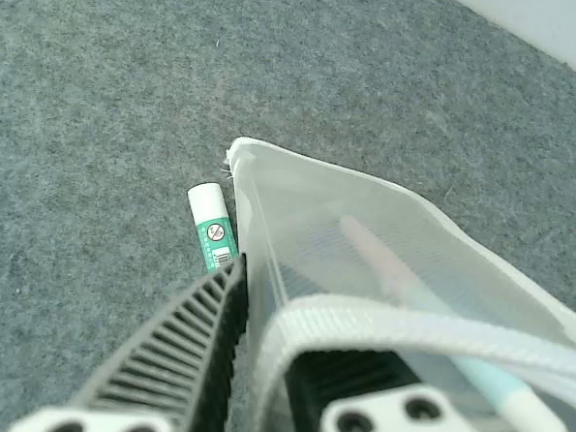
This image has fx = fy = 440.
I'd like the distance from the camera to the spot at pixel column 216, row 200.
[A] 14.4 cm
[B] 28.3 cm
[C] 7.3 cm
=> B
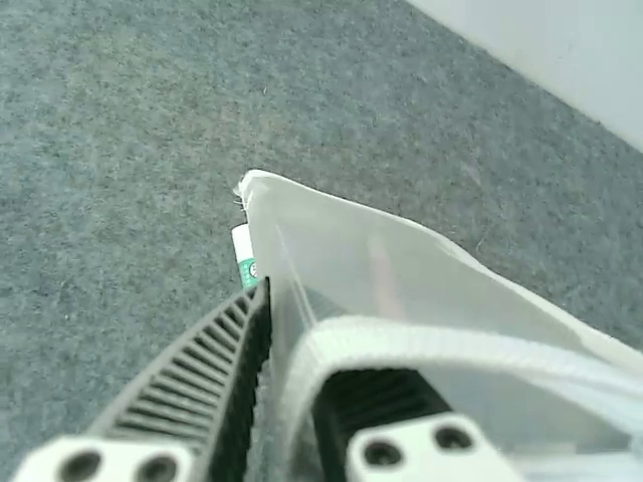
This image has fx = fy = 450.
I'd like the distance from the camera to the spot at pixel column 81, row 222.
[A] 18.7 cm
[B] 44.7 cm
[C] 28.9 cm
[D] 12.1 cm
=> C
